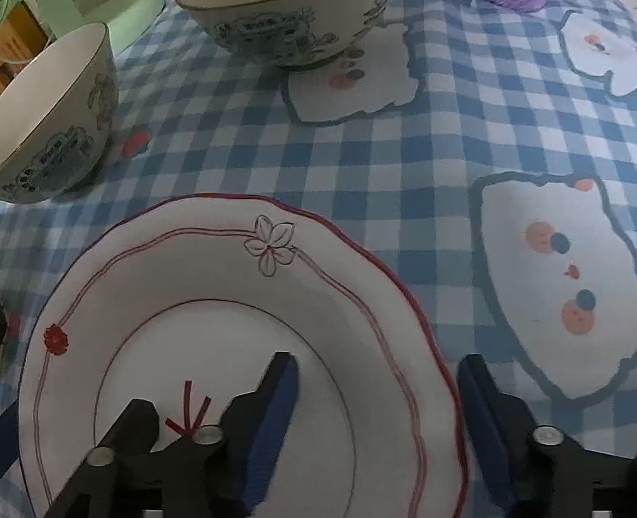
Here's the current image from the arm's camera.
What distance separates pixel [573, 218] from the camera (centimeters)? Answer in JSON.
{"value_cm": 13.6}
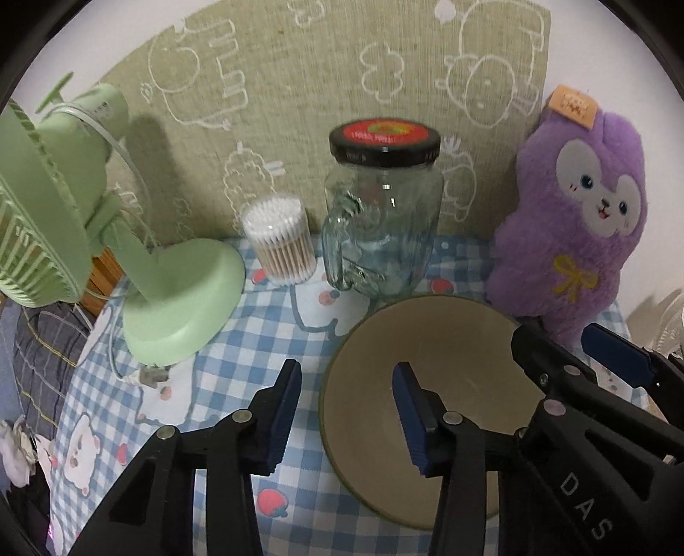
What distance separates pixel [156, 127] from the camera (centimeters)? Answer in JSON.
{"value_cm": 18.2}
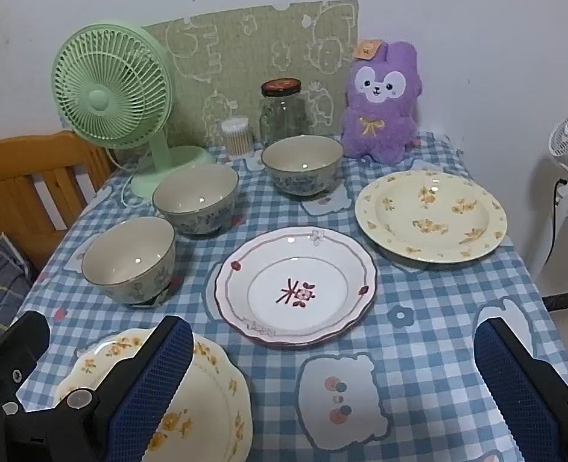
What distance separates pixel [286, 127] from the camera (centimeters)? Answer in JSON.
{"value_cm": 63.6}
